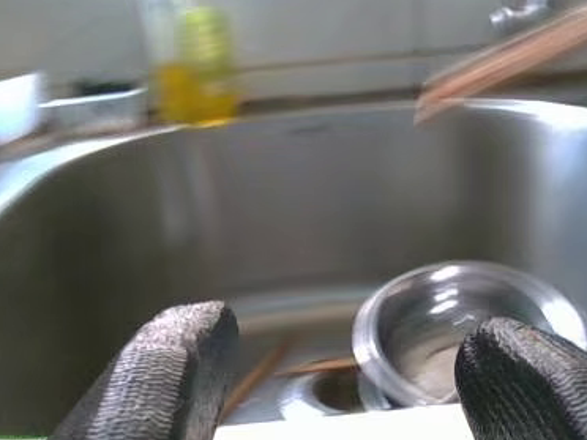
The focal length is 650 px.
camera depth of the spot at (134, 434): 6.2 cm
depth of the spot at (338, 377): 53.5 cm
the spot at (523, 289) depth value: 51.2 cm
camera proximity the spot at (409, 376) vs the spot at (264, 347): the spot at (409, 376)
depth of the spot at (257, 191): 60.4 cm
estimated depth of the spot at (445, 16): 62.1 cm
